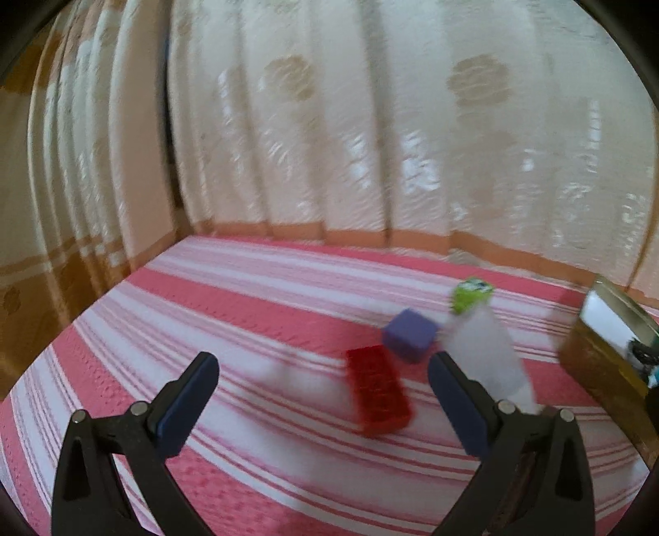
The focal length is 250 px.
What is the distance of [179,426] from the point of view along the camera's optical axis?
65 millimetres

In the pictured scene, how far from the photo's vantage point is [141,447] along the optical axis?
0.044 meters

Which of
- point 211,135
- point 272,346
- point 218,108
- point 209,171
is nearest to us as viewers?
point 272,346

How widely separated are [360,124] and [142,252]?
16.28 inches

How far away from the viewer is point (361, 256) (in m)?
0.355

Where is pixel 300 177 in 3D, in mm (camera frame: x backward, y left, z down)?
(-348, 32, -153)

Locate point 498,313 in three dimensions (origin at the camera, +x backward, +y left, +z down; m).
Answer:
(-0.235, -0.201, 0.037)

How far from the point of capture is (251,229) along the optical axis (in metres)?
0.426

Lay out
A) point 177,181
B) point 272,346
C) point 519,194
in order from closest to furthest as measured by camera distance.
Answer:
point 272,346, point 519,194, point 177,181

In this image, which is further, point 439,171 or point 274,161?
point 274,161

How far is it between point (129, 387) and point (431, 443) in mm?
252

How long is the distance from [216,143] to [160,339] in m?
0.307

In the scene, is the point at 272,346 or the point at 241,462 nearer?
the point at 241,462

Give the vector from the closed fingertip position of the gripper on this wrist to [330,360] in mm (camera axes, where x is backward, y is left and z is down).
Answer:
(-72, -8, 31)

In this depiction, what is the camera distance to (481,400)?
0.068 meters

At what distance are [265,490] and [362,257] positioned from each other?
0.304 m

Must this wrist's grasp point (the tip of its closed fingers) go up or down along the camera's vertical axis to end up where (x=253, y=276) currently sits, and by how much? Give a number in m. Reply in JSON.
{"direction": "up", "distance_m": 0.042}

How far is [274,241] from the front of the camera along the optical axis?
16.19 inches

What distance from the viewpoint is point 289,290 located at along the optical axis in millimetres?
291

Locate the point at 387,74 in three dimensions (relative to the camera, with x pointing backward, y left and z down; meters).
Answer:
(-0.211, -0.076, -0.240)

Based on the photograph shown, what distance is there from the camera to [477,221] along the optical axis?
30.4cm

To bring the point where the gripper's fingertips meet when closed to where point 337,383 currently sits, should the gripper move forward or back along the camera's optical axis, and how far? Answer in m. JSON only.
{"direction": "forward", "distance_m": 0.052}

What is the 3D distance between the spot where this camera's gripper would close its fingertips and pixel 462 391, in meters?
0.076

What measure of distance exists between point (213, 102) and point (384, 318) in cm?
40.0

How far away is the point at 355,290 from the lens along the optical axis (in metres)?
0.287

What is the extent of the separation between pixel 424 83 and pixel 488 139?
0.367 feet

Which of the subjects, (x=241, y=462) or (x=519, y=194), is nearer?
(x=241, y=462)
